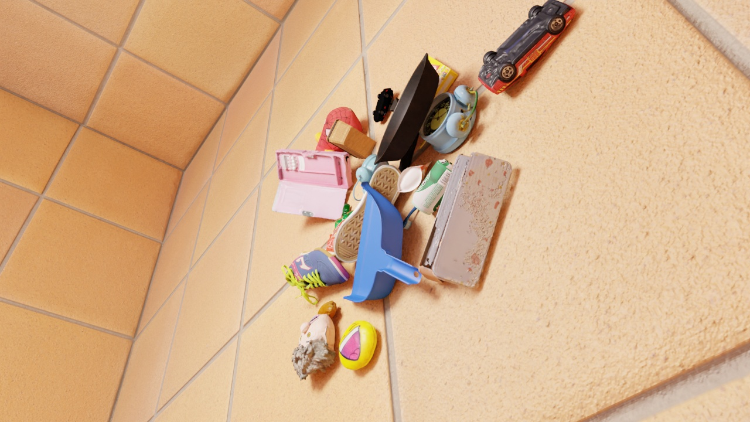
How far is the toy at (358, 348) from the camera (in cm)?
100.4
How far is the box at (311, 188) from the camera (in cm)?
140.3
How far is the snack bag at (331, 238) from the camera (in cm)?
127.9
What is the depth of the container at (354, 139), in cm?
134.6
